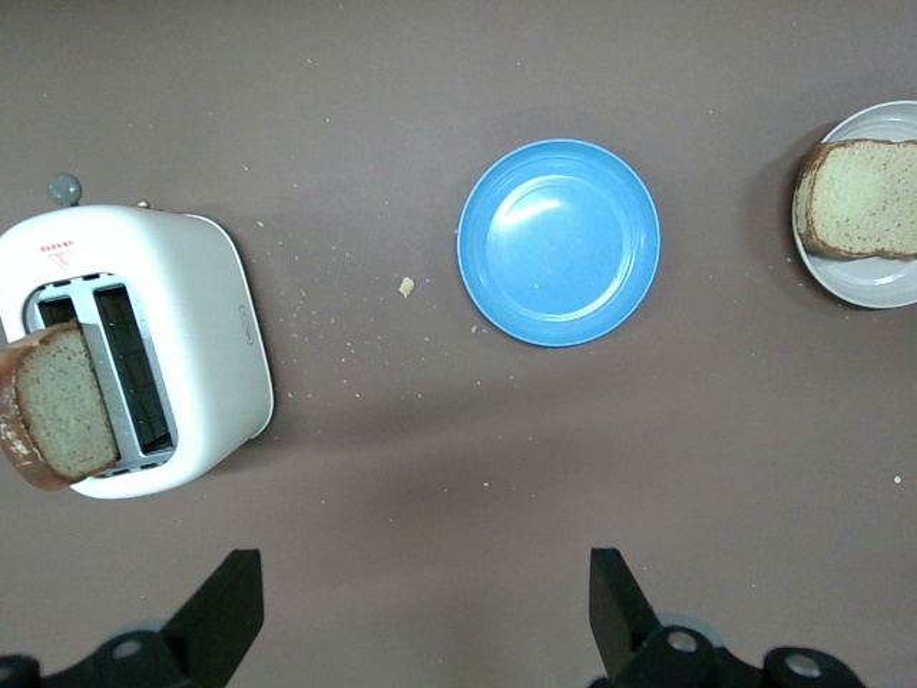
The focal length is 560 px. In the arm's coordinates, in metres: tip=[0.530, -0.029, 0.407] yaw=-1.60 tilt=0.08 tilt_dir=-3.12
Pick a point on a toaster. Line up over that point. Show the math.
Toaster: at (185, 337)
Spot straight below the gripper: (451, 341)
Offset right in the image ≈ -0.196 m
Offset up in the image ≈ 0.031 m
Image right, in the arm's axes = (cos(yaw), sin(yaw)) = (cos(-1.60), sin(-1.60)) = (-0.029, -1.000)
Image up, in the arm's axes = (-sin(yaw), cos(yaw)) = (1.000, -0.029)
Move = offset right × image right + offset up × image up = -0.196 × (-0.029, -1.000) + 0.031 × (1.000, -0.029) = (0.037, 0.195) m
Goal = tip + move = (0.530, -0.029) + (0.037, 0.195) = (0.567, 0.166) m
Length of the move = √(0.037² + 0.195²) = 0.198 m
Lined up already (within 0.02 m)? 0.198 ≥ 0.02, so no
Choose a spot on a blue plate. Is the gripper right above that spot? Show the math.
Blue plate: at (560, 241)
Spot straight below the gripper: (451, 341)
Offset right in the image ≈ 0.112 m
Offset up in the image ≈ 0.099 m
Image right, in the arm's axes = (cos(yaw), sin(yaw)) = (cos(-1.60), sin(-1.60)) = (-0.029, -1.000)
Image up, in the arm's axes = (-sin(yaw), cos(yaw)) = (1.000, -0.029)
Move = offset right × image right + offset up × image up = 0.112 × (-0.029, -1.000) + 0.099 × (1.000, -0.029) = (0.096, -0.115) m
Goal = tip + move = (0.530, -0.029) + (0.096, -0.115) = (0.626, -0.144) m
Length of the move = √(0.096² + (-0.115)²) = 0.150 m
Lined up (within 0.02 m)? 0.150 ≥ 0.02, so no
